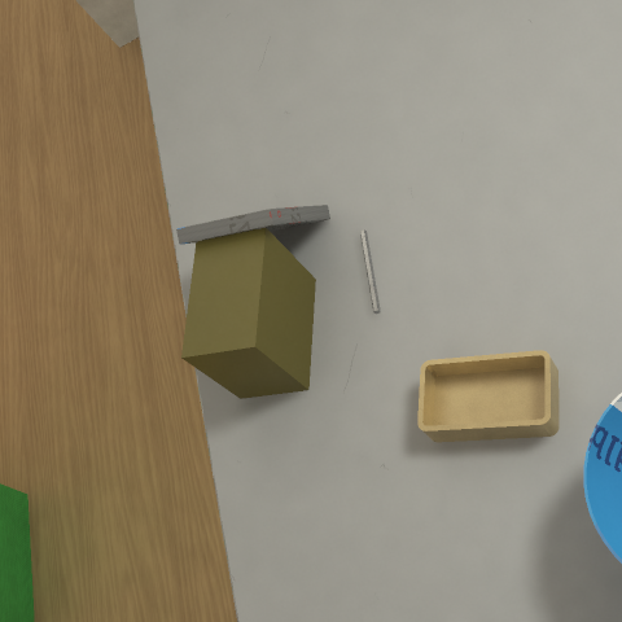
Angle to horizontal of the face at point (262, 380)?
90°
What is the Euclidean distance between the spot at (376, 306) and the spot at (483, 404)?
99 millimetres
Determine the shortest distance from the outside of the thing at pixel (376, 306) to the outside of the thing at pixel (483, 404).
59 millimetres
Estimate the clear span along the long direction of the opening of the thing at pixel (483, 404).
68 millimetres
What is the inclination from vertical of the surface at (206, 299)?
90°
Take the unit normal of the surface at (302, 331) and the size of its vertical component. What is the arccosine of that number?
90°
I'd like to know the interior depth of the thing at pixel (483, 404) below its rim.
17 millimetres
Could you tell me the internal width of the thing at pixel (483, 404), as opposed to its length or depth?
37 millimetres
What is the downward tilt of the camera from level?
53°
